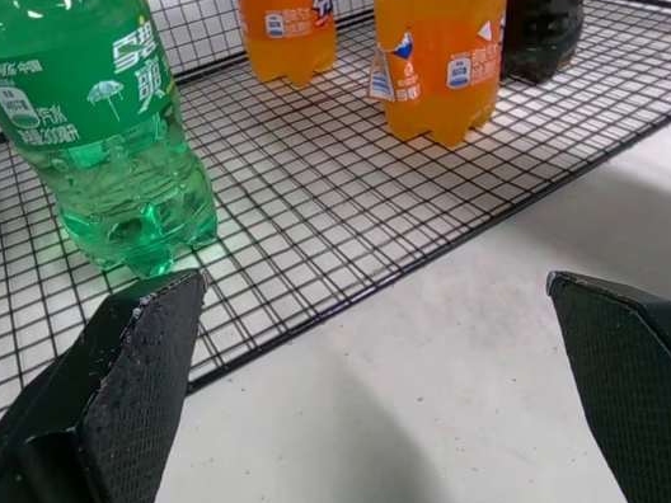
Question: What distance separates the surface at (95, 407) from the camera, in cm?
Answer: 6.1 centimetres.

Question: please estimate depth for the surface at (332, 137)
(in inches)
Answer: 11.5 inches.

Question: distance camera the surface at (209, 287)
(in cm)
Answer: 21.2 centimetres.

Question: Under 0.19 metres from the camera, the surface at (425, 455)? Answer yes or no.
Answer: Yes.

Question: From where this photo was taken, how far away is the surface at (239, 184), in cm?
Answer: 26.8 centimetres.

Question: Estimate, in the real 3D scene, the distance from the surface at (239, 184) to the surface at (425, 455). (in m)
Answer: 0.173 metres.

